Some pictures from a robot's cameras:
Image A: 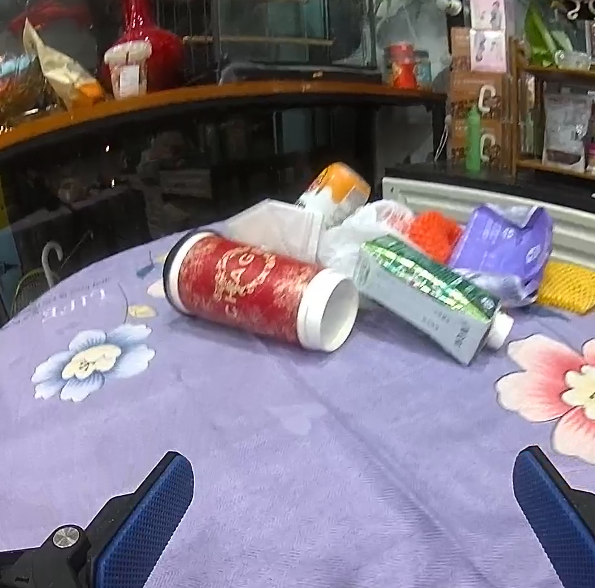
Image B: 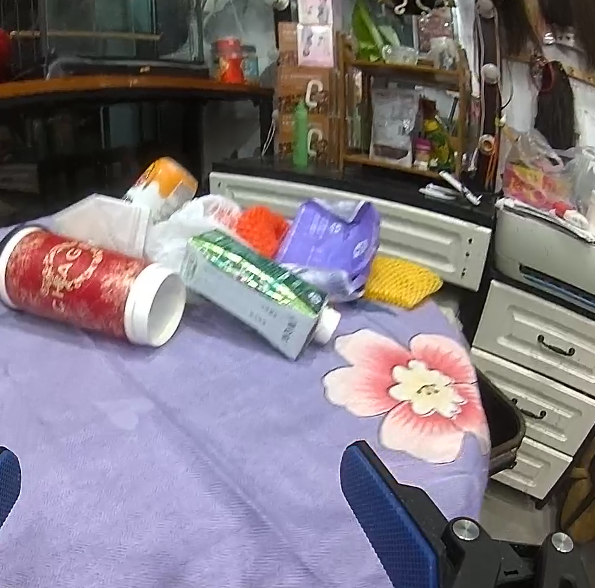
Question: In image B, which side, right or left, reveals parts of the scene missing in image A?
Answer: right

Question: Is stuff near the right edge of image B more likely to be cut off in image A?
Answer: yes

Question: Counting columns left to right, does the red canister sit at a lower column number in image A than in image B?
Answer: no

